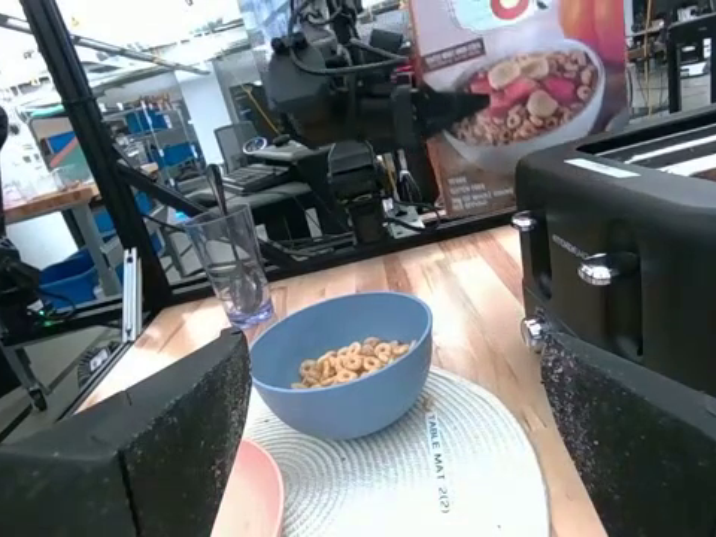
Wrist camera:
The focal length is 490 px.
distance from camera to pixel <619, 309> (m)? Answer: Maybe 0.257 m.
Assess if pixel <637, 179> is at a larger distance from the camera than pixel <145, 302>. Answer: Nope.
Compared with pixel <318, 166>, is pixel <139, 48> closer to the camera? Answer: Nope.
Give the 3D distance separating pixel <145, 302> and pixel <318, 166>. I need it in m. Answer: Straight line: 0.607 m.
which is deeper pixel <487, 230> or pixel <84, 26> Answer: That's pixel <84, 26>.
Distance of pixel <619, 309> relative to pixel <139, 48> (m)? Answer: ~5.013 m
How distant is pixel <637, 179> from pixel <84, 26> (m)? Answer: 5.160 m
